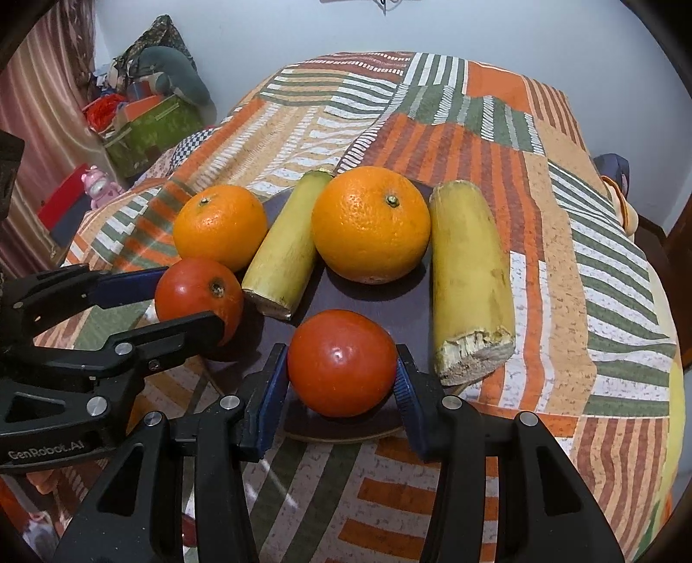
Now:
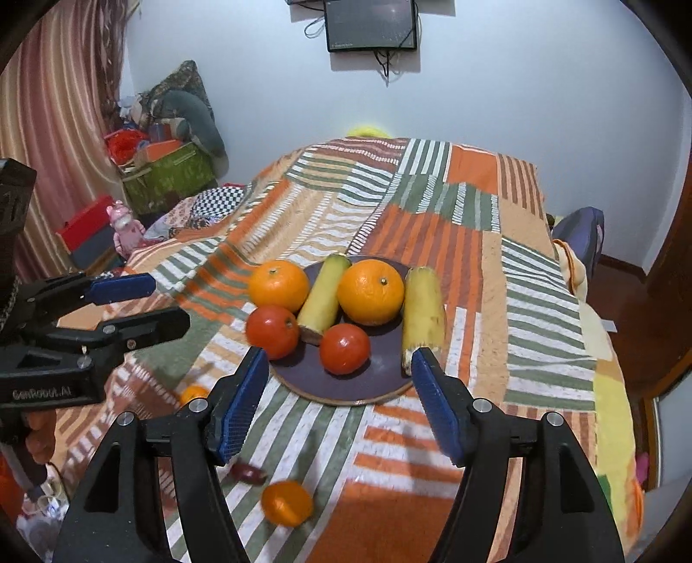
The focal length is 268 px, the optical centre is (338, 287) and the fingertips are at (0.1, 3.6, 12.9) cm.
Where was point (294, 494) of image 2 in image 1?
out of view
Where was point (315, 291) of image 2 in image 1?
[277, 229]
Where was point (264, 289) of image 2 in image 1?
[190, 230]
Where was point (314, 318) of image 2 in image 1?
[269, 274]
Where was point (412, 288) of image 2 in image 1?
[446, 212]
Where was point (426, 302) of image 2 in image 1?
[477, 238]
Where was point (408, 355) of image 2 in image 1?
[449, 353]
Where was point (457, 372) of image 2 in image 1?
[524, 369]
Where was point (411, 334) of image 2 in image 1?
[456, 301]
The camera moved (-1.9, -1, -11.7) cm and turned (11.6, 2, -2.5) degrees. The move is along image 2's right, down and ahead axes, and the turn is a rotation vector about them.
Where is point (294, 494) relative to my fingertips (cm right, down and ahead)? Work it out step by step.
Match in image 1: out of view, so can't triangulate
Depth ~ 14.0 cm
Right of the camera ~ -3.0 cm
Down from the camera ~ 14.1 cm
From the fingertips = (right, down, depth) - fingertips = (-3.0, 14.1, 14.0) - (0.1, 3.6, 12.9) = (-3.1, 10.5, 1.1) cm
Between the fingers? no
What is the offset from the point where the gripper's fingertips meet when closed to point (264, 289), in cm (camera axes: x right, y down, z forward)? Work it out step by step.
Match in image 1: (190, 230)
Lens distortion: too large to triangulate
Depth ~ 25.7 cm
Right of the camera = (x - centre x) * depth / focal length = (264 - 338) * 25.7 / 268 = -7.1 cm
Down from the camera = (y - centre y) * depth / focal length = (289 - 287) * 25.7 / 268 = 0.2 cm
From the fingertips = (right, down, depth) - fingertips = (-7.1, 0.2, 25.7) - (0.1, 3.6, 12.9) = (-7.2, -3.4, 12.8) cm
Between the fingers? no
